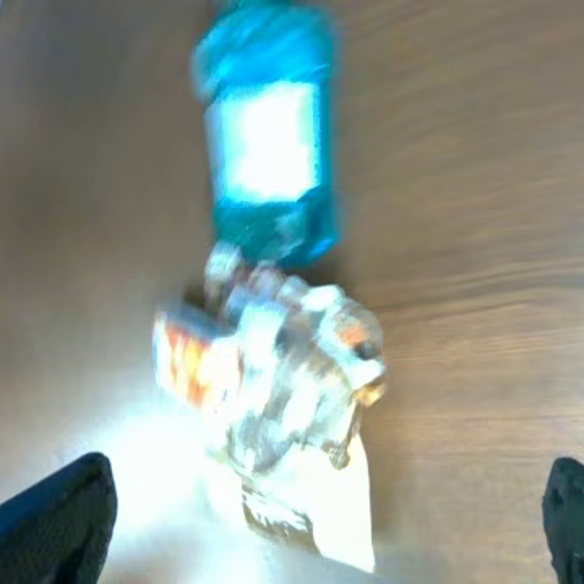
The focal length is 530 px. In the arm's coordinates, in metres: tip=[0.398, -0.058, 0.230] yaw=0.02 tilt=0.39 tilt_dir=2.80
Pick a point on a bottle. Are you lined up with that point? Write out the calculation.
Bottle: pixel (265, 51)
Spot straight below the gripper: (476, 241)
Offset right in the picture ≈ -0.116 m
Offset up in the picture ≈ 0.102 m
Picture right, in the arm's axes = (cos(yaw), sin(yaw)) = (cos(0.02), sin(0.02)) = (1.000, 0.020)
Picture up, in the arm's axes = (-sin(yaw), cos(yaw)) = (-0.020, 1.000)
Move = offset right * picture right + offset up * picture up = -0.116 * (1.000, 0.020) + 0.102 * (-0.020, 1.000) = (-0.118, 0.100) m
Target = tip + move = (0.398, -0.058) + (-0.118, 0.100) = (0.280, 0.042) m
Length of the move = sqrt((-0.118)^2 + 0.100^2) = 0.155 m
Lined up (within 0.02 m)? 0.155 >= 0.02, so no
